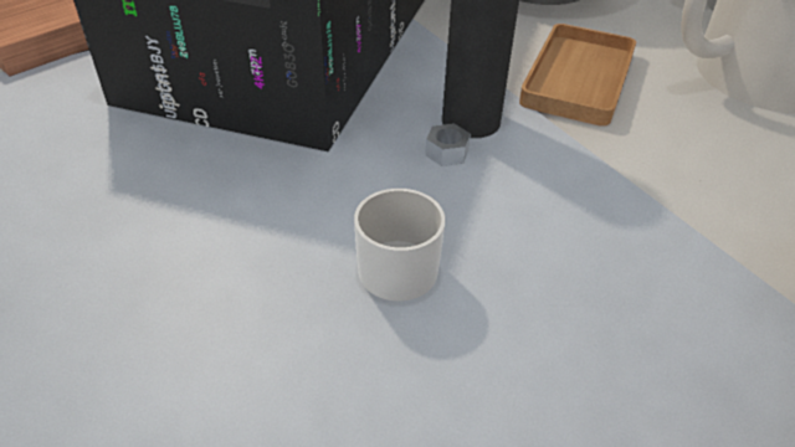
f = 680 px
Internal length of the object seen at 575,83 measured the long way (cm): 8.1
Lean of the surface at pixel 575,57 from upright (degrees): 90
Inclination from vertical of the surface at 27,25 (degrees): 90
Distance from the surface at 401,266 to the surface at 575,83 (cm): 18.8
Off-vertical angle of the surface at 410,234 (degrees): 3
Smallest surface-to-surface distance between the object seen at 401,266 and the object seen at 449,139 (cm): 5.5
